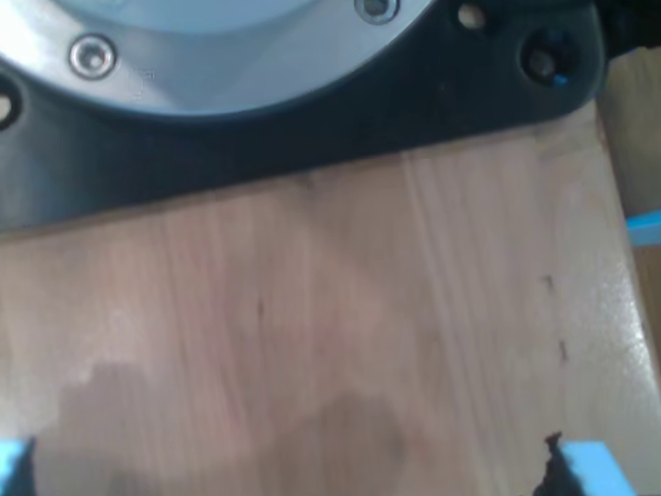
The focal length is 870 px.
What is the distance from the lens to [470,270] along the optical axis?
18.0 cm

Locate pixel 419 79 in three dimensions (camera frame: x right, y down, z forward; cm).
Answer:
(1.7, -3.2, 16.4)

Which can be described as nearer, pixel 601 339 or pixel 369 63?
pixel 369 63

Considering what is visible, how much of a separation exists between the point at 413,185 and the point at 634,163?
2.998 feet

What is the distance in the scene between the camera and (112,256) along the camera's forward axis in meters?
0.173

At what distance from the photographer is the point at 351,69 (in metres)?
0.157

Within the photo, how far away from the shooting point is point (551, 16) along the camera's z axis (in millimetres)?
180

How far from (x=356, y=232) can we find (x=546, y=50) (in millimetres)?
55

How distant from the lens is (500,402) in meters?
0.180

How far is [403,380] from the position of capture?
178mm

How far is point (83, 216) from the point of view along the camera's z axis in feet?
0.556

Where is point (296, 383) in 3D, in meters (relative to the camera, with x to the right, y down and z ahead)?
(-0.007, 0.027, 0.176)

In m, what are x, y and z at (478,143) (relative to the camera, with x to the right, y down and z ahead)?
(0.031, -0.022, 0.181)

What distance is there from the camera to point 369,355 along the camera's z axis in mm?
177

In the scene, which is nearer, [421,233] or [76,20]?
[76,20]

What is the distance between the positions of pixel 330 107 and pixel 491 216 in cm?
4.3

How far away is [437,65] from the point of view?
166 mm

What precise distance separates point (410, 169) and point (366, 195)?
11mm

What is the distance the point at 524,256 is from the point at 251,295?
0.186ft

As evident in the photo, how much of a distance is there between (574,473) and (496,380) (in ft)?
0.202

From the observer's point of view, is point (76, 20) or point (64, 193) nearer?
point (76, 20)
